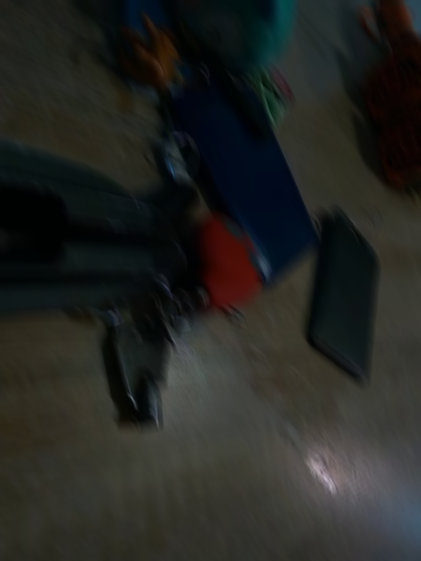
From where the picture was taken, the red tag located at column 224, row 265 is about 0.14m away.
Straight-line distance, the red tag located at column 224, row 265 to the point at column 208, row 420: 0.06m.
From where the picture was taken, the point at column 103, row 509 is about 0.11m away.
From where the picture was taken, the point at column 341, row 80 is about 0.33m away.
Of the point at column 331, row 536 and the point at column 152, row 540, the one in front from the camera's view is the point at column 152, row 540.
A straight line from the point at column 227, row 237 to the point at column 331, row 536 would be 0.16m long.
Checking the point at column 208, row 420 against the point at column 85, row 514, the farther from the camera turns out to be the point at column 208, row 420.
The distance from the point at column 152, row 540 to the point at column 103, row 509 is 0.02m.
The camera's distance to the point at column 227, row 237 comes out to 0.15m.
